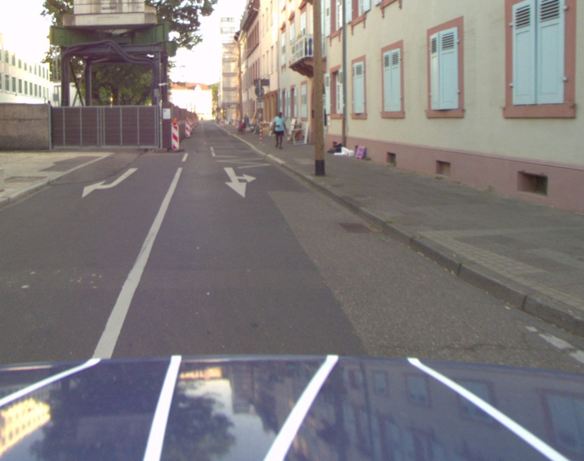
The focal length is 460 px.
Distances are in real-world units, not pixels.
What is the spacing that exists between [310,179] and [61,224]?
6.35m

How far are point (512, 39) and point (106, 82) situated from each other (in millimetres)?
37751

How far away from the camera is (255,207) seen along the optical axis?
28.2 feet

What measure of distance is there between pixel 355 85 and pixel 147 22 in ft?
42.6

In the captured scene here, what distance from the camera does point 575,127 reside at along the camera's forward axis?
7.15 meters

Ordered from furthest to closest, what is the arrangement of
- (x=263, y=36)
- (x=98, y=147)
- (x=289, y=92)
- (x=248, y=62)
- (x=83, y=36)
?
(x=248, y=62) → (x=263, y=36) → (x=289, y=92) → (x=83, y=36) → (x=98, y=147)

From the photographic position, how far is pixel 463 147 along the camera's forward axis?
32.4ft

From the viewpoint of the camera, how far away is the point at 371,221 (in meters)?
7.41

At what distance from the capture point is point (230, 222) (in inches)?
290

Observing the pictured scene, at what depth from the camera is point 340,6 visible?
52.9 ft

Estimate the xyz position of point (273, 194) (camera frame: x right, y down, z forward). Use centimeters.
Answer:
(-44, -76, 1004)

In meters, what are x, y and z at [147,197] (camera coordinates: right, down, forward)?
(-2.96, -0.60, 9.15)

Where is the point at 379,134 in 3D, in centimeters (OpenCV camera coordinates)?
(239, -277, 1395)

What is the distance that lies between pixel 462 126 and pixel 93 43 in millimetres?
20812

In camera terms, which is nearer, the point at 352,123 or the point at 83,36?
the point at 352,123

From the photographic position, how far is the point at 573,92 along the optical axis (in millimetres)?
7105

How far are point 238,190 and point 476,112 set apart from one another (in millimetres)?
4798

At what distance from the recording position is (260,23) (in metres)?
37.0

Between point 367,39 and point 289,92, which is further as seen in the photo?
point 289,92

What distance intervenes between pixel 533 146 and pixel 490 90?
1.38 meters

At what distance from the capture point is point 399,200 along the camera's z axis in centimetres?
903

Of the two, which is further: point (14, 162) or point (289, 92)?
point (289, 92)

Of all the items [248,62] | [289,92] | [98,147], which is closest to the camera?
[98,147]
